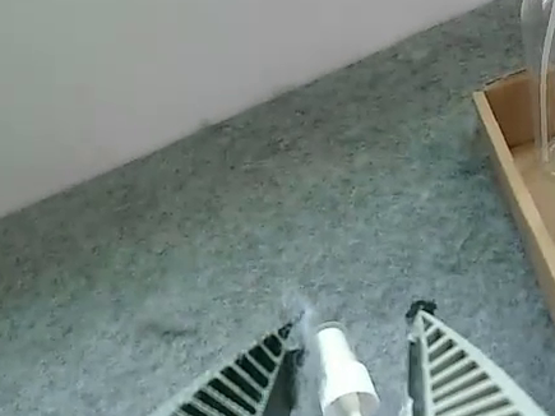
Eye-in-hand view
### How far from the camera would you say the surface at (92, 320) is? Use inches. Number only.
13.1

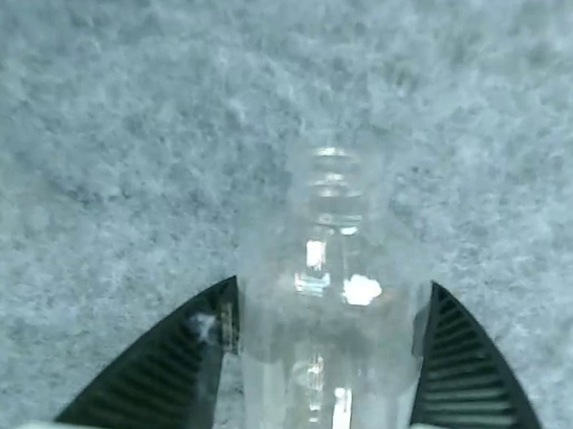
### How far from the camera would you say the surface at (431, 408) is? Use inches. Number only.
3.3

